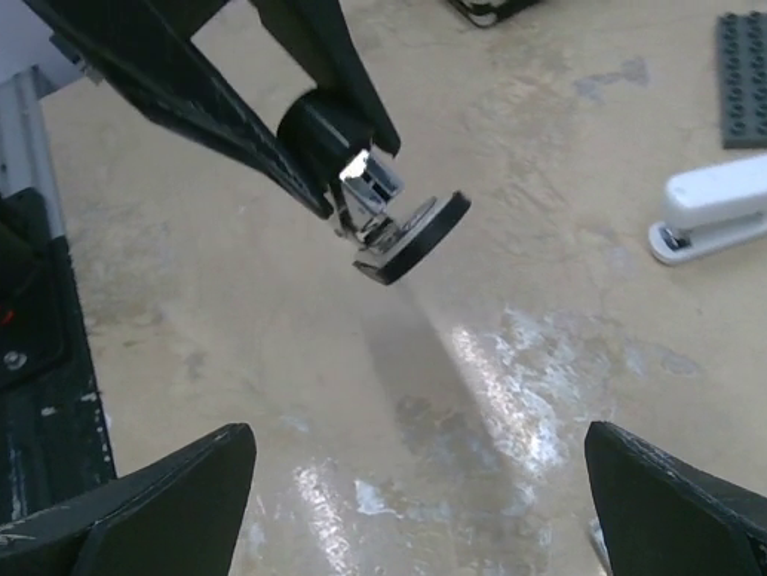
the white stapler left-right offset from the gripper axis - 17 centimeters to the right
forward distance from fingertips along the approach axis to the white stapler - 19 centimeters
